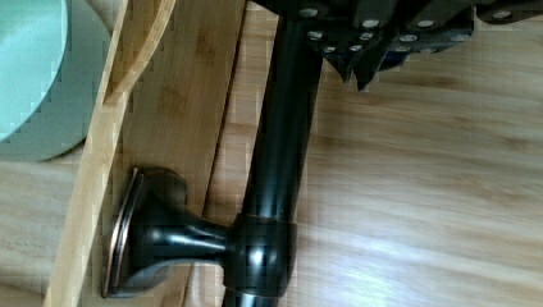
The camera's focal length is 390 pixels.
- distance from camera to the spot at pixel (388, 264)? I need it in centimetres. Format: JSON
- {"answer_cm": 20.6}
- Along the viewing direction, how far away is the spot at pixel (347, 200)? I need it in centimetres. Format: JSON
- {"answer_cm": 21.5}
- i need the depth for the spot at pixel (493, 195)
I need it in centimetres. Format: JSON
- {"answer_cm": 20.4}
